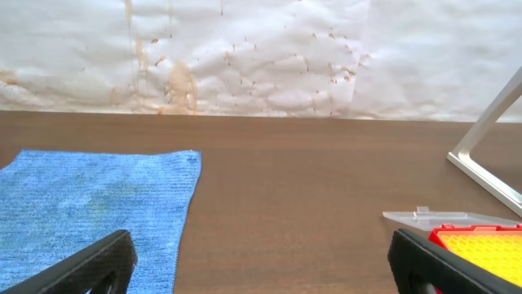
Input: In this image, is the blue cloth seen at (x=77, y=195) less than 80 centimeters from the tips of the fingers? Reply YES or NO.
Output: YES
